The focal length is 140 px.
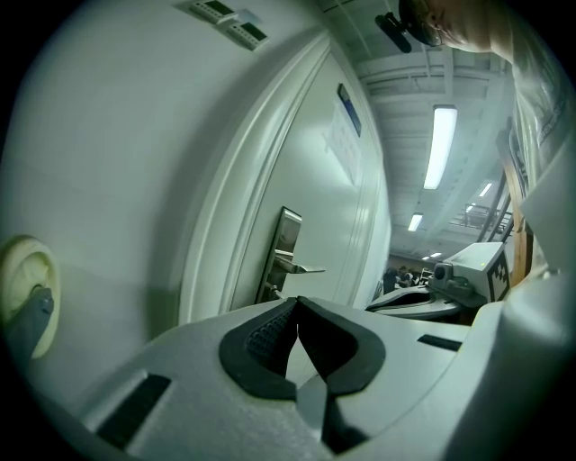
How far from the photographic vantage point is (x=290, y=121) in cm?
27.7

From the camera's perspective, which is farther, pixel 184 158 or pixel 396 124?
pixel 396 124

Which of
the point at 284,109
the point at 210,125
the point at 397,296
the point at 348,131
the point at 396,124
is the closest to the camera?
the point at 397,296

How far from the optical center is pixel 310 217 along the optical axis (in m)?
0.400

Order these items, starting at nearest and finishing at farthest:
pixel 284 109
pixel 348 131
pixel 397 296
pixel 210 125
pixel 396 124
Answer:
pixel 397 296, pixel 210 125, pixel 284 109, pixel 348 131, pixel 396 124

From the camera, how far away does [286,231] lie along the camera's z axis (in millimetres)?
320

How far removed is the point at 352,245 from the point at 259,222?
62.2 cm

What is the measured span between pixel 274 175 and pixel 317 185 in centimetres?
16.5

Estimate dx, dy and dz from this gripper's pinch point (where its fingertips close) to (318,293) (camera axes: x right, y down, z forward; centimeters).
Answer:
(10.1, 20.6, 40.8)

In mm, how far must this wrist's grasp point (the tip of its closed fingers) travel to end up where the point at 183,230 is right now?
179

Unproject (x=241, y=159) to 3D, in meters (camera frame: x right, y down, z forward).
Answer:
(-0.079, -0.113, 0.196)

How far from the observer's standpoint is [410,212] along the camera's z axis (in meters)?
2.596

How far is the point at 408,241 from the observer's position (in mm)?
3140

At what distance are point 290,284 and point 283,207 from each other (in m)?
0.223

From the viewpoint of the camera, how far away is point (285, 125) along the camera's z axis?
0.883 ft

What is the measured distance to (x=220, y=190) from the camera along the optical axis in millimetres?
179

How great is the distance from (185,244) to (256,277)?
162 mm

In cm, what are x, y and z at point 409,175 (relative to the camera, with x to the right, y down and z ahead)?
(185.2, -87.1, 165.8)

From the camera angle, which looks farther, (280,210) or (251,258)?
(280,210)

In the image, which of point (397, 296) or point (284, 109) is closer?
point (397, 296)

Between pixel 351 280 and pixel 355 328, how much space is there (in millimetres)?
910

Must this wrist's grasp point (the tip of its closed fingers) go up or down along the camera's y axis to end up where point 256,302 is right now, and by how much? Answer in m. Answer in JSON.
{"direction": "down", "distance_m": 0.114}

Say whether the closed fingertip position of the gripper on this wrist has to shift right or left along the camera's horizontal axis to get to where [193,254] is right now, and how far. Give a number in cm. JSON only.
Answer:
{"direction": "left", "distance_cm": 14.3}

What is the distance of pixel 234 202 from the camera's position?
0.678 ft

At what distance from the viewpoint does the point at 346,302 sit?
2.871 ft

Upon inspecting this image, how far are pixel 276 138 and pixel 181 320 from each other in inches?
14.82

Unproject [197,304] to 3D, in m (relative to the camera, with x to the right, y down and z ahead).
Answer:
(-0.150, 0.119, 0.176)
